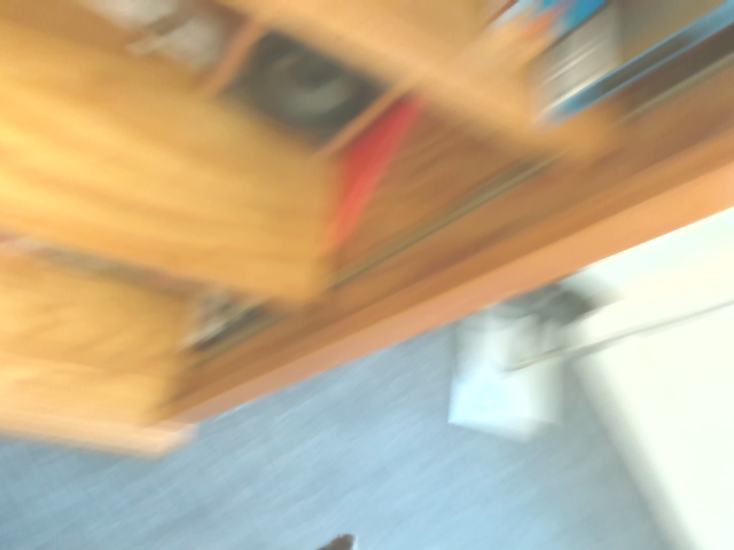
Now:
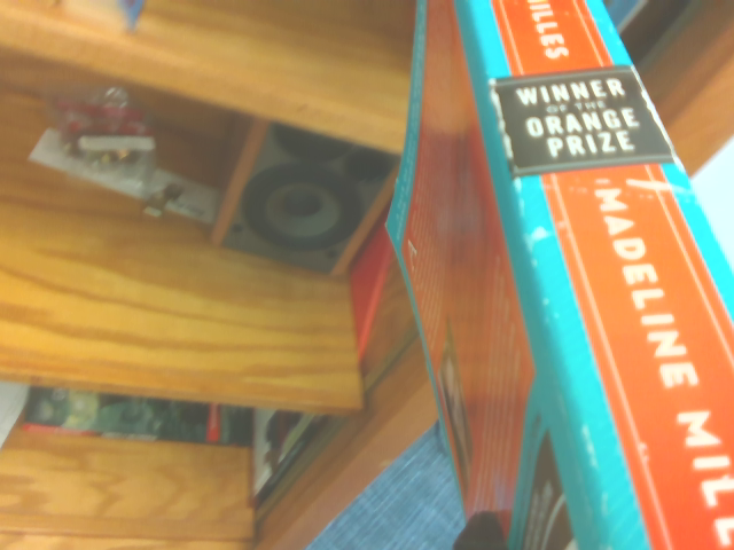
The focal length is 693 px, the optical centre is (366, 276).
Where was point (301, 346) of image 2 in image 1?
[273, 229]
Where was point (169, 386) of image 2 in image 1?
[131, 252]
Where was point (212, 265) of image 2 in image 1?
[195, 121]
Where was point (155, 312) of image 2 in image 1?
[126, 166]
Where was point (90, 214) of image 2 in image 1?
[67, 37]
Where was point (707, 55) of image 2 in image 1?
out of view
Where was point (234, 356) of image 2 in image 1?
[204, 230]
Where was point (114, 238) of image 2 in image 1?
[91, 71]
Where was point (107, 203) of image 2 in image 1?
[88, 26]
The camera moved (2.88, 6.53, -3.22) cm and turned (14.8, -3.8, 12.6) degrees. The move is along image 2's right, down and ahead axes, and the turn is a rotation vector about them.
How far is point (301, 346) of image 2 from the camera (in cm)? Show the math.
Match in image 1: (273, 229)
Lens distortion: small
With the camera's turn undone = (273, 229) rotated by (-14.8, 3.8, -12.6) degrees = (330, 425)
Parallax in y = 425 - 346 = 79 px
Pixels from centre = 425 - 276 = 149 px
Depth = (focal length × move down - pixels from centre × move ahead) / parallax = (693 × 6.53 - 149 × (-3.22)) / 79 = (4525.29 - (-479.78)) / 79 = 5005.07 / 79 = 63.4 cm
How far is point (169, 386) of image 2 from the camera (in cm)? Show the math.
Match in image 1: (131, 252)
Lens distortion: small
With the camera's turn undone = (131, 252) rotated by (-14.8, 3.8, -12.6) degrees = (194, 479)
Parallax in y = 479 - 386 = 93 px
Pixels from centre = 479 - 276 = 203 px
Depth = (focal length × move down - pixels from centre × move ahead) / parallax = (693 × 6.53 - 203 × (-3.22)) / 93 = (4525.29 - (-653.66)) / 93 = 5178.95 / 93 = 55.7 cm
